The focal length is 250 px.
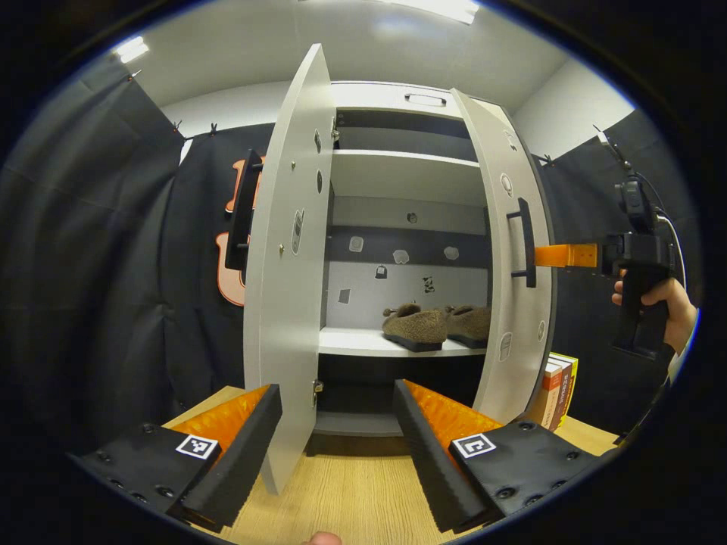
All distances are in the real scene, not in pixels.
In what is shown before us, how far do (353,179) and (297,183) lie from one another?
0.452m

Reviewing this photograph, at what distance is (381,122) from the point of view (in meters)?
0.580

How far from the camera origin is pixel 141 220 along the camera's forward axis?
643 mm

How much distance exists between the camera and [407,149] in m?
0.716

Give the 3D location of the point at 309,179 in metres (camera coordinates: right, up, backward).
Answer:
(-0.071, 0.146, -0.303)

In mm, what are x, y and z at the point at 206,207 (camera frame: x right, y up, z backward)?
(-731, 360, -929)

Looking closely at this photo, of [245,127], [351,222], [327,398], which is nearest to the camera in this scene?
[327,398]

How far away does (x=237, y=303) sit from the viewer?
0.896 metres

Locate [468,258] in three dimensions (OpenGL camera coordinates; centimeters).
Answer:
(35.0, 5.3, -75.2)

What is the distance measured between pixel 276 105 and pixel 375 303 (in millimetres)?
1428

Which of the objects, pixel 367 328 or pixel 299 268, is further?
pixel 367 328

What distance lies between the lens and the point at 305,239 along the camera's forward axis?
30.6cm

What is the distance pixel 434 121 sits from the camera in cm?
54.4

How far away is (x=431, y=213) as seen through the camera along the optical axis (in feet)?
2.505

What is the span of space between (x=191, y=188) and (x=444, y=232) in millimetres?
1154

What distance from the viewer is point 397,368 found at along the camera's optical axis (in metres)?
0.663

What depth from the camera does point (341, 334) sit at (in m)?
0.594

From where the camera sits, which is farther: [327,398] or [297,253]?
[327,398]

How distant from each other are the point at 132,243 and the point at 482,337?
1.143m

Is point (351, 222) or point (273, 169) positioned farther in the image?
point (351, 222)

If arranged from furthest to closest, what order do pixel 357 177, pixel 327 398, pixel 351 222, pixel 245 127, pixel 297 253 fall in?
pixel 245 127 > pixel 351 222 > pixel 357 177 > pixel 327 398 > pixel 297 253

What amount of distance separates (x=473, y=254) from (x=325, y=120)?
0.632m

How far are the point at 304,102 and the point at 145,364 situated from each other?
3.550ft
